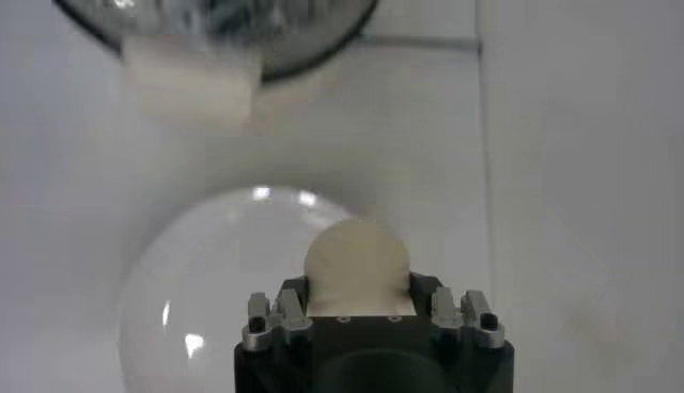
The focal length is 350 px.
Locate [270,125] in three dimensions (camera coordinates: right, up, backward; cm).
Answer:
(-9.1, 9.6, -43.6)

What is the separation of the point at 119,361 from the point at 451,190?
44.1 centimetres

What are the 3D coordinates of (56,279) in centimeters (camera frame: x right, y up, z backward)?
(-30.6, -8.1, -36.9)

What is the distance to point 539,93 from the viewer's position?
16.28 inches

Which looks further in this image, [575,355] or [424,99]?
[424,99]

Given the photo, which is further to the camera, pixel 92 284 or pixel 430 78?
pixel 430 78

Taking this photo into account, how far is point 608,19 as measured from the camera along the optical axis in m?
0.329

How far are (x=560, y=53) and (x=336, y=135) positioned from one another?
0.270m

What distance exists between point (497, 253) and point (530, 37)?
0.280 m

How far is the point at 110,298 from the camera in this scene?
37.9 cm

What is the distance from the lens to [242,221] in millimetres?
404

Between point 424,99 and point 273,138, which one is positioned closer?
point 273,138

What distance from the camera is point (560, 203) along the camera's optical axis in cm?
38.7

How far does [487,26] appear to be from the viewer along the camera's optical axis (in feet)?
1.637

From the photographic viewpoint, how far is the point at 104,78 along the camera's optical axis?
395mm

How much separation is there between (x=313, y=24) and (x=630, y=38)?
282 mm

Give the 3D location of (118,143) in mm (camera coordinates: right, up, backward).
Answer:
(-255, 67, -393)

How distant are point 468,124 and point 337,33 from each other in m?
0.266

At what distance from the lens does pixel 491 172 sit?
19.66 inches

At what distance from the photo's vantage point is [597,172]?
34.3 cm

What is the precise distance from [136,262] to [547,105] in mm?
498

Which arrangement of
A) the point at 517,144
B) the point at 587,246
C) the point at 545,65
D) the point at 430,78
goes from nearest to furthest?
the point at 587,246 < the point at 545,65 < the point at 517,144 < the point at 430,78

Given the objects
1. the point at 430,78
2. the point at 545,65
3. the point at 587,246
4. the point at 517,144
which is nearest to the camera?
the point at 587,246
